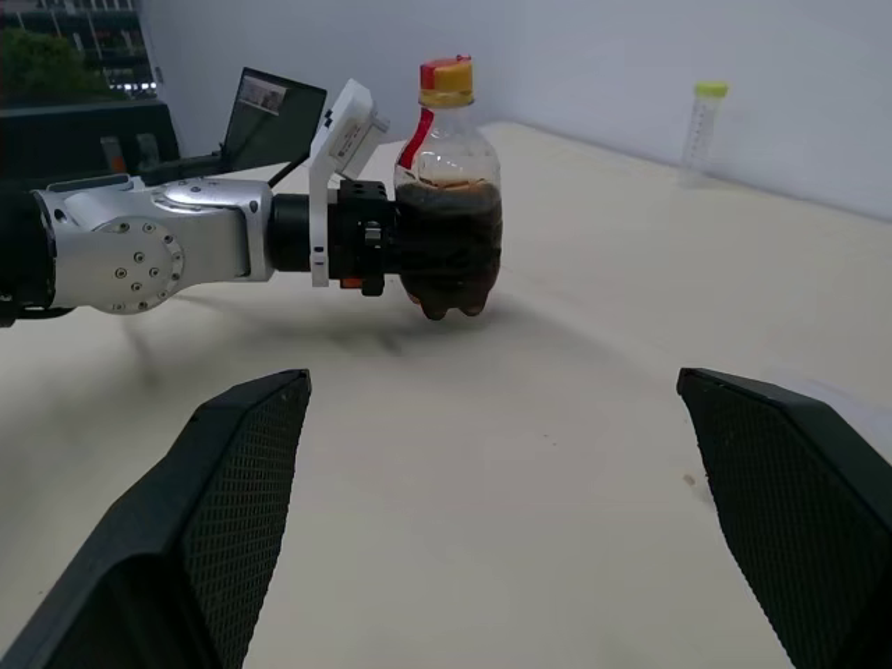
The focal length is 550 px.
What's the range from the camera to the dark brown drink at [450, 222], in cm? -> 32.8 centimetres.
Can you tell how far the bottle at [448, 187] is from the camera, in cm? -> 32.0 centimetres.
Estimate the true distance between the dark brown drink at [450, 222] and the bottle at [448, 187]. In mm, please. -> 21 millimetres.
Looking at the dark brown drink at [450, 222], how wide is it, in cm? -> 6.3 centimetres.
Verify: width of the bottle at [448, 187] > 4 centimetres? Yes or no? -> Yes.
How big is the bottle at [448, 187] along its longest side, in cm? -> 14.7 centimetres.
